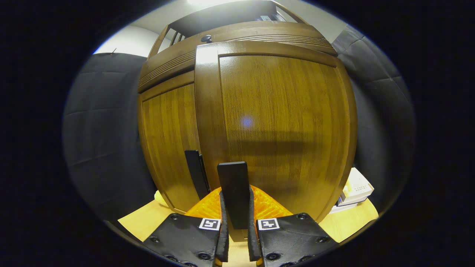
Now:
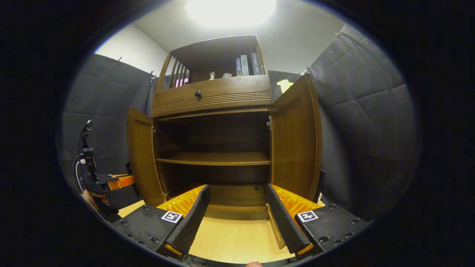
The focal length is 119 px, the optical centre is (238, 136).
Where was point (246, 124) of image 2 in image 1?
hidden
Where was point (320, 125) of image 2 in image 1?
moved
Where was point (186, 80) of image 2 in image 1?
hidden
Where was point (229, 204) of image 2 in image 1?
hidden
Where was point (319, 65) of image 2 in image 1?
[343, 38]
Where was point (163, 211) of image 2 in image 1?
on the gripper
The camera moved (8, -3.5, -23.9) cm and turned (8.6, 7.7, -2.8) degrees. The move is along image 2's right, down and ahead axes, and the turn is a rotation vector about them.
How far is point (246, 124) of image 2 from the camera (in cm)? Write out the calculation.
In image 1: hidden, so can't triangulate
Estimated depth ≈ 79.8 cm
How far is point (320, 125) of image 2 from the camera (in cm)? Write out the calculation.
In image 1: it moved, so can't triangulate
Estimated depth ≈ 13.9 cm
